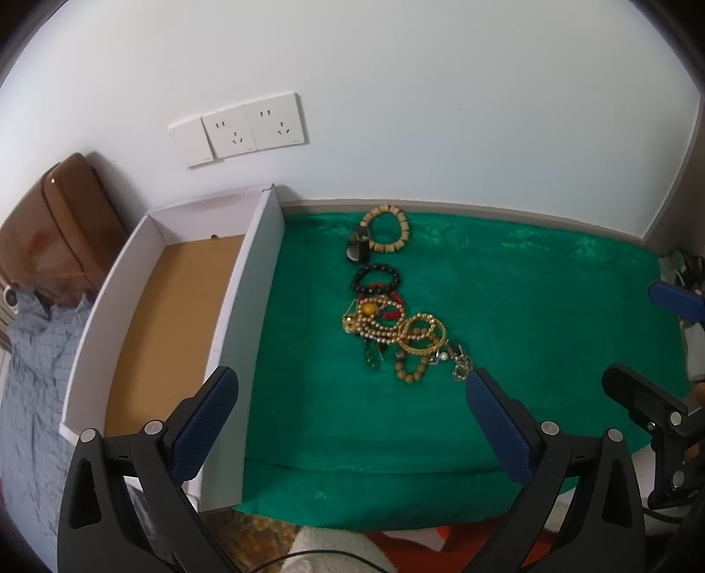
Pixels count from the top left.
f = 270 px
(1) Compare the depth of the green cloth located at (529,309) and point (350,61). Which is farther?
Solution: The green cloth located at (529,309)
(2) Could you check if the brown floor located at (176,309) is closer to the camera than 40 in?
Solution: Yes
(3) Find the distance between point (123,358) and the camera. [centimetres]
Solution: 36.6 cm
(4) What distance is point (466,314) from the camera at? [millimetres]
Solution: 389 mm
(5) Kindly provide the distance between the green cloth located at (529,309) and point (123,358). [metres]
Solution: 0.728 m
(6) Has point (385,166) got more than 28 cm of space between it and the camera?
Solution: Yes
